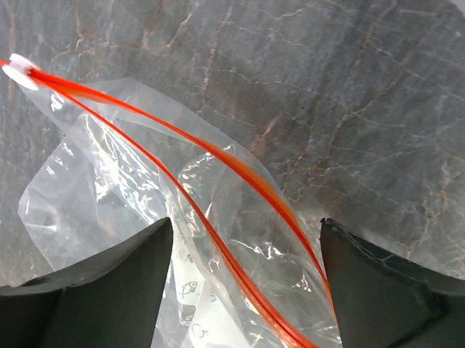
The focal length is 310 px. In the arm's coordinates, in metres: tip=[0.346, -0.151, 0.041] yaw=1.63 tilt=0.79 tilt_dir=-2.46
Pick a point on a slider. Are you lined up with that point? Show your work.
Slider: pixel (20, 69)
Spot straight below the gripper: (271, 205)
Gap right in the image: about -0.090 m
Gap up in the image: about 0.070 m
Image right, in the arm's axes = (cos(yaw), sin(yaw)) = (cos(1.63), sin(1.63)) = (-0.059, 0.998)
Image up, in the arm's axes = (-sin(yaw), cos(yaw)) = (-0.998, -0.059)
Move = gap right * image right + gap up * image up = -0.090 * (-0.059, 0.998) + 0.070 * (-0.998, -0.059) = (-0.065, -0.094) m
Target = tip + move = (0.346, -0.151) + (-0.065, -0.094) = (0.281, -0.245) m
Distance to move = sqrt((-0.065)^2 + (-0.094)^2) = 0.114 m
Lined up (within 0.02 m)? 0.114 >= 0.02, so no
